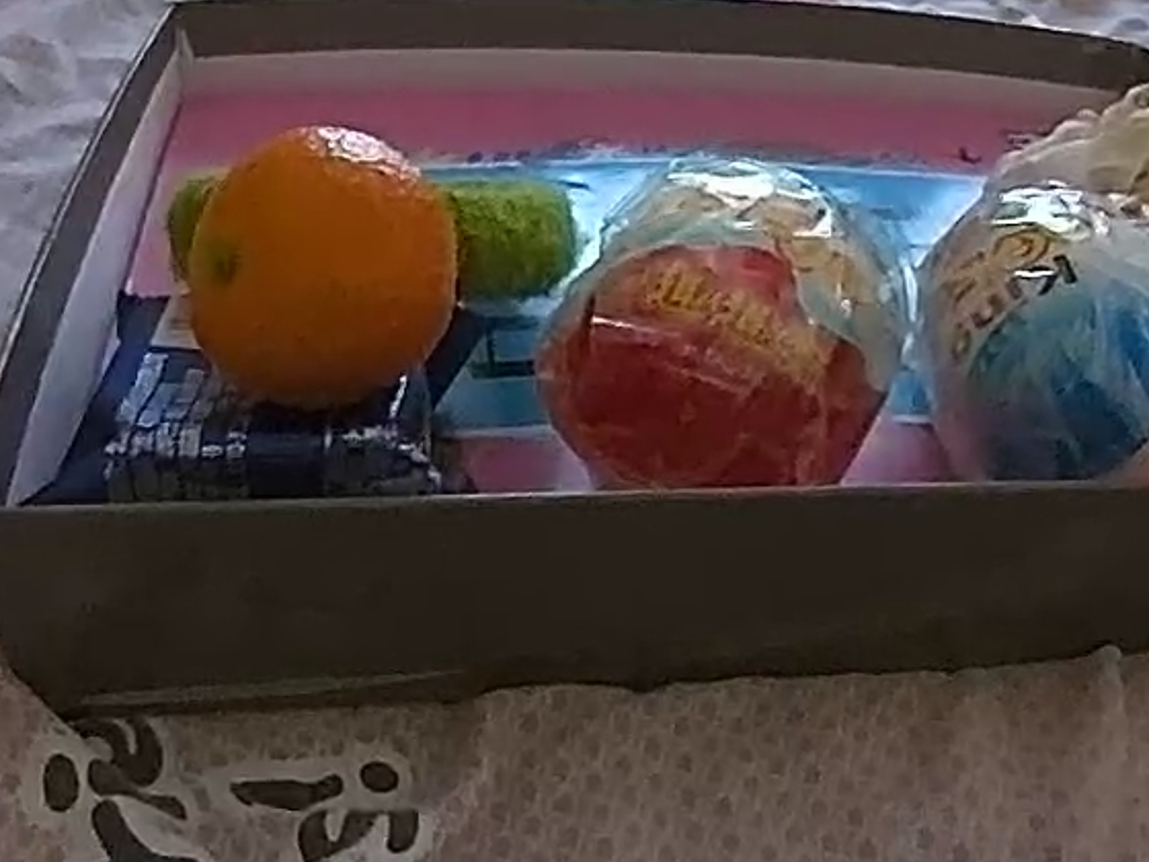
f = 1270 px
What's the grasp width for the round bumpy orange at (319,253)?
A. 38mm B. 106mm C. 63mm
A
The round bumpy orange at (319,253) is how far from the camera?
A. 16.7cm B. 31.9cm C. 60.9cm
A
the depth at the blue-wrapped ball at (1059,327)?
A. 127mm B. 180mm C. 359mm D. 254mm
B
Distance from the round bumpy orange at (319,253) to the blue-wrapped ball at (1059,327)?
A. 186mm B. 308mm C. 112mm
C
